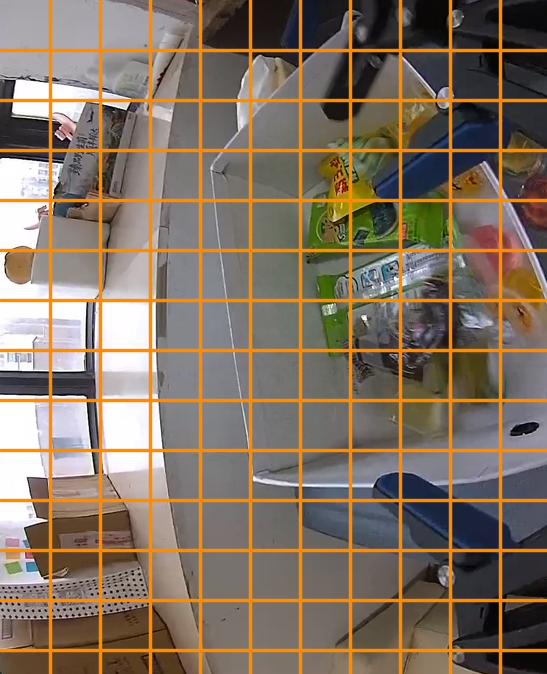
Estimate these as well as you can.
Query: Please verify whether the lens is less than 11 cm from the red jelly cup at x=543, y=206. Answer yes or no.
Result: no
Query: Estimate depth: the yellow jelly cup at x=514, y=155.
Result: Approximately 15.9 cm.
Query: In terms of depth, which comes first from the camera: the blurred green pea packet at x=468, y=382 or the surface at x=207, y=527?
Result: The blurred green pea packet at x=468, y=382 is in front.
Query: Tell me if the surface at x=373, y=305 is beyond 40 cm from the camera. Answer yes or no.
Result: no
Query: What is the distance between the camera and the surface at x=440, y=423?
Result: Around 21.8 cm.
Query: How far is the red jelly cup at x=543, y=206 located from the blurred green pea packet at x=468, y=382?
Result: 13.5 cm
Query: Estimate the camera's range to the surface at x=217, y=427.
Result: Estimated at 38.3 cm.
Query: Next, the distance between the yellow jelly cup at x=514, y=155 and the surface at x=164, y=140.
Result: The distance is about 45.9 cm.
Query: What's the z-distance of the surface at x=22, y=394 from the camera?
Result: The camera is 65.1 cm from the surface at x=22, y=394.
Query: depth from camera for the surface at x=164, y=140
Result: It's 41.8 cm away.
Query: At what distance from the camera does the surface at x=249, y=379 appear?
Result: Roughly 24.4 cm.
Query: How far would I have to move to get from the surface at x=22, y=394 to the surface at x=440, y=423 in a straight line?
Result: 88.4 cm or so.
